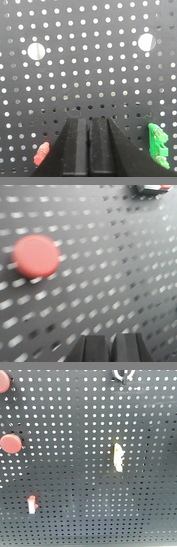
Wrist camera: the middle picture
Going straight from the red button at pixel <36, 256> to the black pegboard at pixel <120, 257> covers 10.9 cm.
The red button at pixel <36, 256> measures 4.0 cm across.
